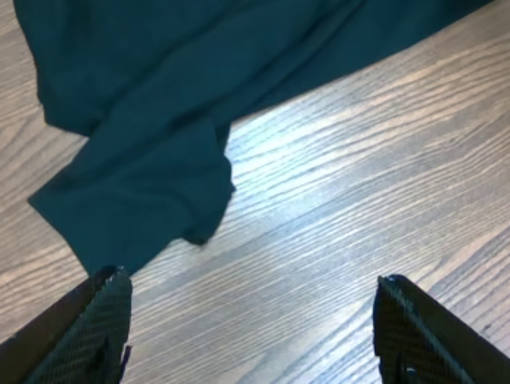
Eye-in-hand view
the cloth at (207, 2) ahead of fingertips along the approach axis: 16 inches
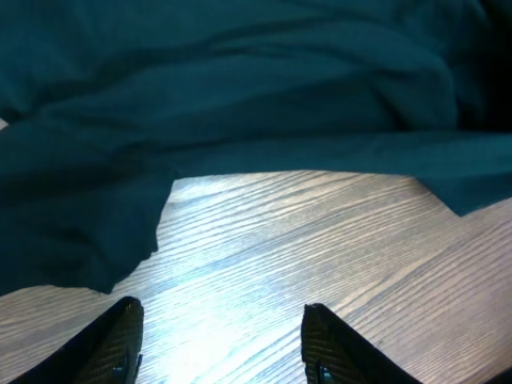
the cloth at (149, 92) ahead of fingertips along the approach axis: 8 inches
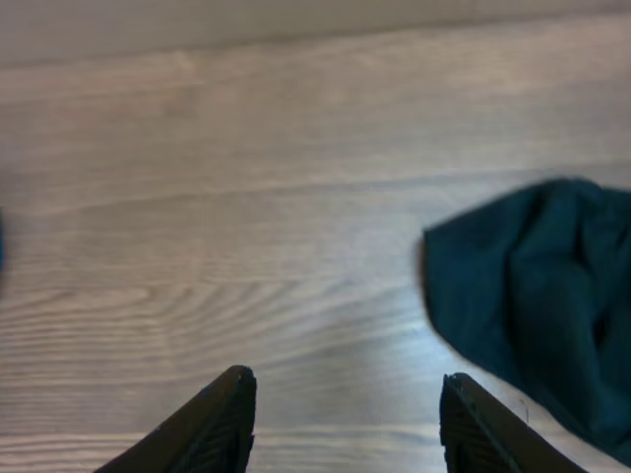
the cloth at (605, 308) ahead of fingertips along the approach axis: 8 inches
